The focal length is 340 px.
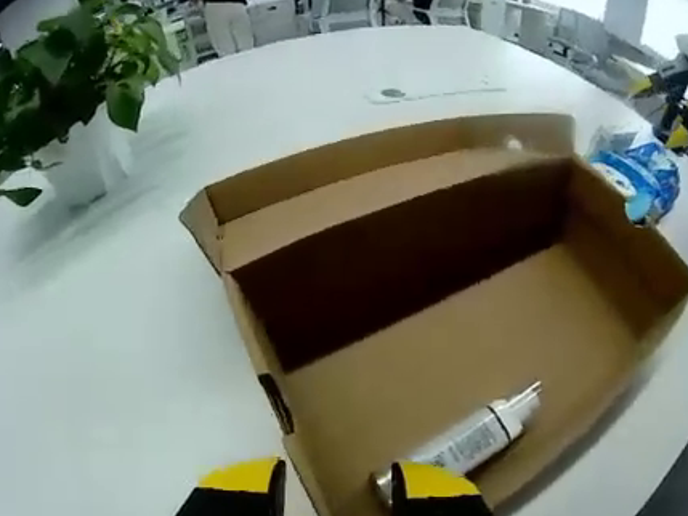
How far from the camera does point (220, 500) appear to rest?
68 millimetres

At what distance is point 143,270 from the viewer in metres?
0.301

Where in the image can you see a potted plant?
[77, 72]

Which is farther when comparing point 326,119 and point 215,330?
point 326,119

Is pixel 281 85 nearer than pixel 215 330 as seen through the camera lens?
No

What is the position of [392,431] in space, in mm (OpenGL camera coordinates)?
(31, -108, -191)

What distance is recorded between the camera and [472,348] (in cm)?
22.4

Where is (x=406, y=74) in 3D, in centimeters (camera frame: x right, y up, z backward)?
(11.9, 35.9, -57.8)

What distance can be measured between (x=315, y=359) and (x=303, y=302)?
0.158ft

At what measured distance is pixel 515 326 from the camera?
23.3 cm

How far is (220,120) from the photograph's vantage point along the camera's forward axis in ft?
1.632

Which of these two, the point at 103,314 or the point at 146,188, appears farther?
the point at 146,188

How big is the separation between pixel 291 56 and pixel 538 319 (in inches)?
30.38

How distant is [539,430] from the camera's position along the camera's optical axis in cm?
18.0

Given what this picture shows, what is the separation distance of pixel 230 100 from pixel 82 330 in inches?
18.55

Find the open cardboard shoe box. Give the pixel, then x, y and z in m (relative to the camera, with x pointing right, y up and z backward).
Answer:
(453, 289), at (0.086, -0.023, -0.257)

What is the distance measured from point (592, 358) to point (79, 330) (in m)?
0.470

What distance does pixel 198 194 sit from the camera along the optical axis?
260mm

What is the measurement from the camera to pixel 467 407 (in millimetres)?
196

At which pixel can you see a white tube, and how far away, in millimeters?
[465, 441], 158 millimeters
